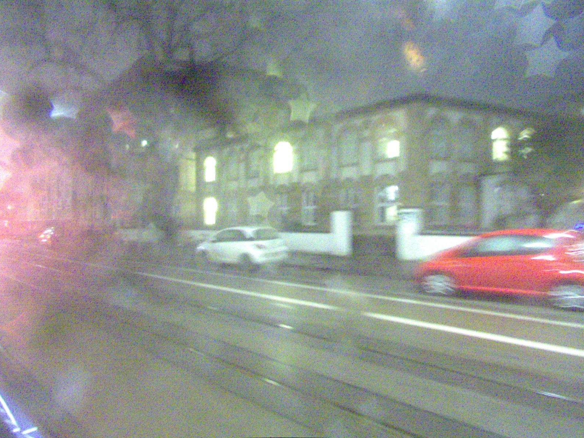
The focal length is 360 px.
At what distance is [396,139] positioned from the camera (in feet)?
66.4

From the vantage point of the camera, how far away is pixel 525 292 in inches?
273

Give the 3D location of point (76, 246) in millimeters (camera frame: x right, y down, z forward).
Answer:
(-13615, 1662, 22880)

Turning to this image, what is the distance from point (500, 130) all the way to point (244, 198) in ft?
58.3

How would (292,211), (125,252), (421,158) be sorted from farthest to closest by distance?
(292,211)
(125,252)
(421,158)

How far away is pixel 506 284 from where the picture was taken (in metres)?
7.15

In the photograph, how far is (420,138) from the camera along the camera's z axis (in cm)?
1924

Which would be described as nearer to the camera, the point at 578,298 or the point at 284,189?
the point at 578,298

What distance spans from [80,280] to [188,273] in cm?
318

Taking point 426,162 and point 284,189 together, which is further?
point 284,189

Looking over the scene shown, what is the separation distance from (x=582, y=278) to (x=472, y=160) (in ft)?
52.4

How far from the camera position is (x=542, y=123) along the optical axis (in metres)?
14.6

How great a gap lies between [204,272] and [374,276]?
5.81 meters

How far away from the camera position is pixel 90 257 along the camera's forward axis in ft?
61.7

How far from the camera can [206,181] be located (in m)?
31.9

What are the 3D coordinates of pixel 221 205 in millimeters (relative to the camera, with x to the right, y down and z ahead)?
(-5813, -1096, 30143)

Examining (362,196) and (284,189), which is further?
(284,189)

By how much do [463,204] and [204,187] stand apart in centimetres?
2078

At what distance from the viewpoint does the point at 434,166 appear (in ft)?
64.7

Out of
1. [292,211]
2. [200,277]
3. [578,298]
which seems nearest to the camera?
[578,298]

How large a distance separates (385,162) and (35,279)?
16.9 m

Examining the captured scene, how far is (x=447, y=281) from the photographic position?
787cm

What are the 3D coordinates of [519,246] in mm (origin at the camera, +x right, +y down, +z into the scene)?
(4427, 526, 7114)
